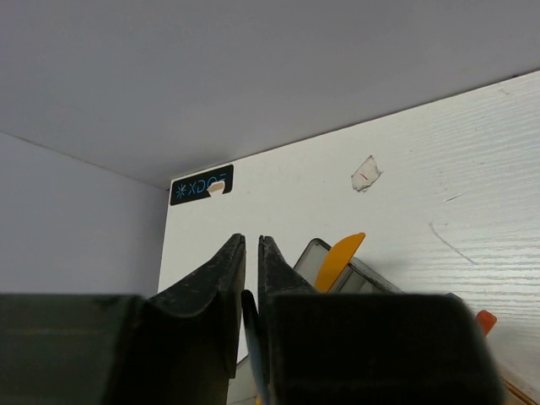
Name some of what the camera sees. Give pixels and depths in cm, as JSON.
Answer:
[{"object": "smoky grey bin", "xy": [310, 261], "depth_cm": 22.1}]

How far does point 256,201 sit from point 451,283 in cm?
19.3

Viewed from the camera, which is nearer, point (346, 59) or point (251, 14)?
point (251, 14)

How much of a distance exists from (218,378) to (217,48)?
20.9cm

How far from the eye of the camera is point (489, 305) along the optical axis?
0.673 ft

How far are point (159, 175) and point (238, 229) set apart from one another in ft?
0.503

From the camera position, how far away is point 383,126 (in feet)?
0.922

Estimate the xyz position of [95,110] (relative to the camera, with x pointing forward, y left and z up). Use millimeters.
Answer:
(302, 154, 88)

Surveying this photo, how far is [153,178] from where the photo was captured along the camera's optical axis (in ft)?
1.462

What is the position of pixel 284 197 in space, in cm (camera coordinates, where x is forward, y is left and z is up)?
(32.5, -2.1, 0.8)

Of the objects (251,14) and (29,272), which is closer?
(251,14)

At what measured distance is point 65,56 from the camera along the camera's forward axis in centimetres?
24.0

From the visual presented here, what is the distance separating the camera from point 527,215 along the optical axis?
0.205 m

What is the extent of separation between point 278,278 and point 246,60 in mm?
189

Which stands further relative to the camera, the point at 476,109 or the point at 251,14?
the point at 476,109

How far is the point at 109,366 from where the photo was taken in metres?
0.034

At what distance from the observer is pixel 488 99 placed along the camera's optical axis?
9.32 inches

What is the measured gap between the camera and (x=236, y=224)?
35.4 centimetres
